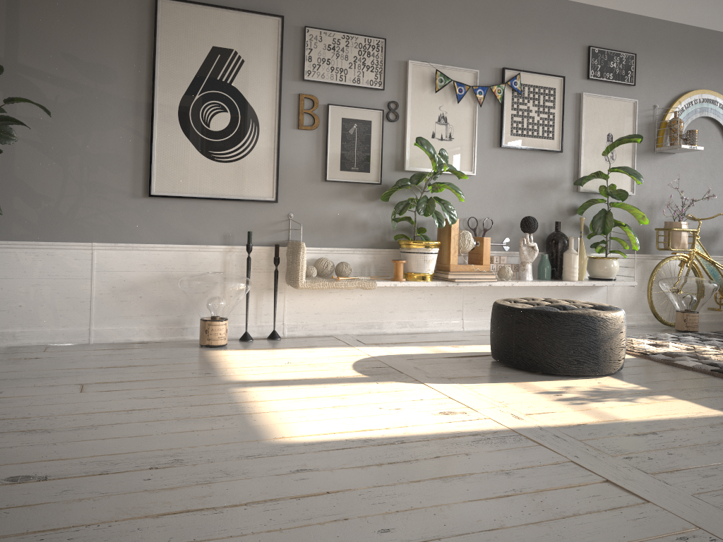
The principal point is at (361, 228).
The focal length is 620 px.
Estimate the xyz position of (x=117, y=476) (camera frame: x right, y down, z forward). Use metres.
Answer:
(-0.70, 0.71, 1.78)

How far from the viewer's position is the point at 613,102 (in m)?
5.16

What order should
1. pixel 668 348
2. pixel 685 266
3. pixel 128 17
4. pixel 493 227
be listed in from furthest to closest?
pixel 685 266 > pixel 493 227 > pixel 668 348 > pixel 128 17

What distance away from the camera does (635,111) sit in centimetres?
525

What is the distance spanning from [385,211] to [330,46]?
3.93 ft

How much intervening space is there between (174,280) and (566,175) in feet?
10.3

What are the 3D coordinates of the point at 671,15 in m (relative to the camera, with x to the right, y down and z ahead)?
(2.69, -1.85, 5.42)

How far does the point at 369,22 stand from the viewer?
4378mm

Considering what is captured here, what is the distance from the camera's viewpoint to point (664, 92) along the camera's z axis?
5.40 meters

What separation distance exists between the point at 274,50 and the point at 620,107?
9.65 feet

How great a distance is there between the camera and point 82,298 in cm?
372

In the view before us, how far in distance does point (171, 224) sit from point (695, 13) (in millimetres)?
4832

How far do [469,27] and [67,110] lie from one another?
9.33ft

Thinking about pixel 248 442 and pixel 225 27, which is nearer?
pixel 248 442

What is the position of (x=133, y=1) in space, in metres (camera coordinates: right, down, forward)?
(-1.39, -1.39, 3.81)

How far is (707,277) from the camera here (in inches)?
221

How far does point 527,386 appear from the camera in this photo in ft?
9.84

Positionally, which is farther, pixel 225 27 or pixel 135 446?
pixel 225 27

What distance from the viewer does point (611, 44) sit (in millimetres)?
5177

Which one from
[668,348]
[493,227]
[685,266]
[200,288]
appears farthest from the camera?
[685,266]

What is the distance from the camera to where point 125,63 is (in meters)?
3.79

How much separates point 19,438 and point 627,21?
522 cm
